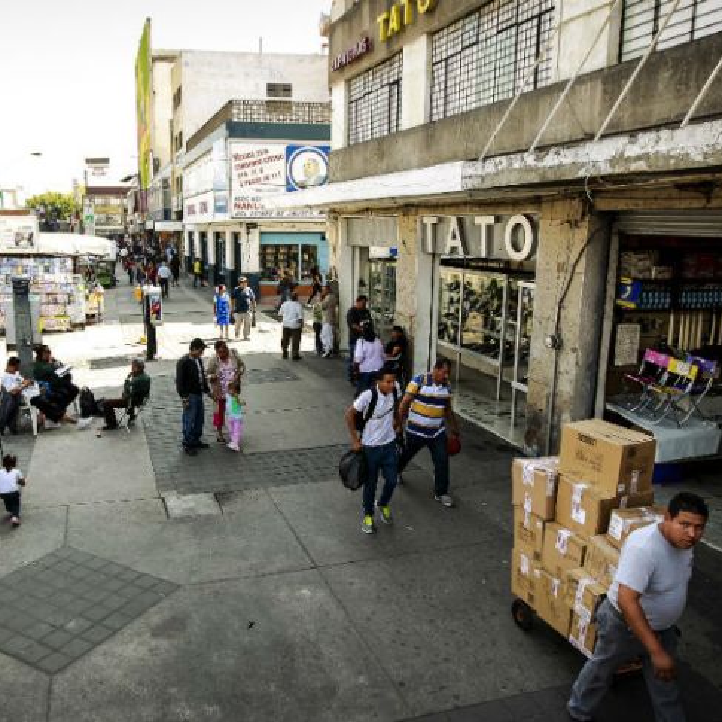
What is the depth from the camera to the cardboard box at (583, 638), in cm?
498.4
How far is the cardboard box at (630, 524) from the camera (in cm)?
489.5
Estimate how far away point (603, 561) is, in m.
4.918
